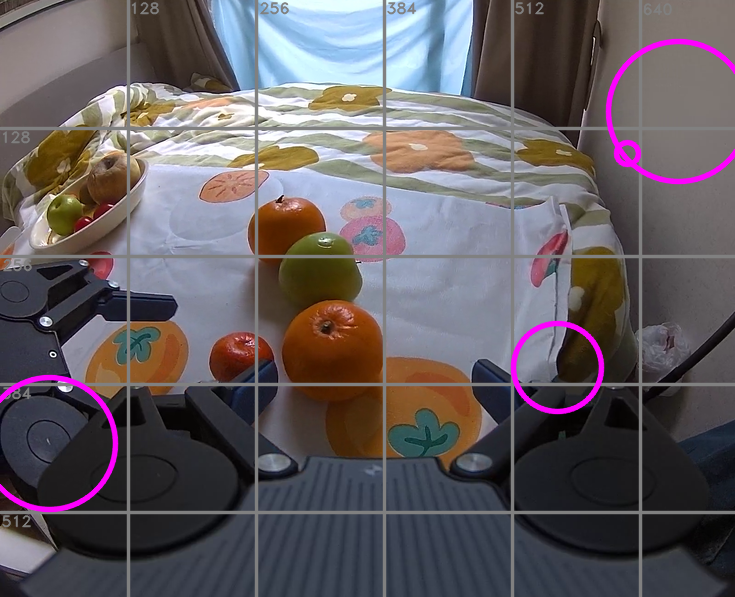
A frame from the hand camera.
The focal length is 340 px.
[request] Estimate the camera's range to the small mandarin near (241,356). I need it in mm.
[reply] roughly 183 millimeters
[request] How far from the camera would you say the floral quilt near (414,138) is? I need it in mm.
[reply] roughly 869 millimeters
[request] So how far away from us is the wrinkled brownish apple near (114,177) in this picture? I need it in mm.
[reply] roughly 306 millimeters
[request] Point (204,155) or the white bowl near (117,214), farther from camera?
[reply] point (204,155)
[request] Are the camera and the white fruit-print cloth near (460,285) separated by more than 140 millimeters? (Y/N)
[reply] Y
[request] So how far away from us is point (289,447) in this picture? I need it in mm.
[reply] roughly 174 millimeters
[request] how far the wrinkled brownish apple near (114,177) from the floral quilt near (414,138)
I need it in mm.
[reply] roughly 751 millimeters
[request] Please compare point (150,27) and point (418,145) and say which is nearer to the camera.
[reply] point (418,145)
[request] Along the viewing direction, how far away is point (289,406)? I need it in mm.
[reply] roughly 192 millimeters
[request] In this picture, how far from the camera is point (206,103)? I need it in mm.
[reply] roughly 1125 millimeters
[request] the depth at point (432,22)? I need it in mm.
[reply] roughly 1182 millimeters
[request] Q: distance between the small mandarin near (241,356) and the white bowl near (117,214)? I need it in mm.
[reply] roughly 273 millimeters
